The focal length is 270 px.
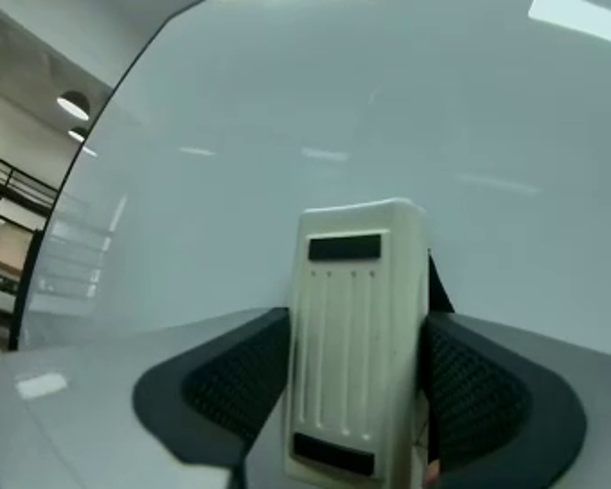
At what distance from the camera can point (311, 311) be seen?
0.354 ft

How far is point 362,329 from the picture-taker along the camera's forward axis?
3.89 inches

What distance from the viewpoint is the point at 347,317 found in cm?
10.2

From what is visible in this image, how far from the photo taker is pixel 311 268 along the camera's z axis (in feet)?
0.356

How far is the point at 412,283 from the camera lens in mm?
94

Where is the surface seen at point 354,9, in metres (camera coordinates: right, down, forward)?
(0.043, -0.240, 0.210)

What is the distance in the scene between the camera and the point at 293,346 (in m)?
0.110

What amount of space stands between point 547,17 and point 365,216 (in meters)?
0.226

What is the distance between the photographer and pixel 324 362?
0.105 meters

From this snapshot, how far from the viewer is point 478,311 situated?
12.9cm

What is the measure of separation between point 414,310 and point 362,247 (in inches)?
1.17

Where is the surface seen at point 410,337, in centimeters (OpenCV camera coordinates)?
(3.6, 3.4, 9.3)

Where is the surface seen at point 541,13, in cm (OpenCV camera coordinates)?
(18.3, -17.4, 11.1)

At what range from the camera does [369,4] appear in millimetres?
202
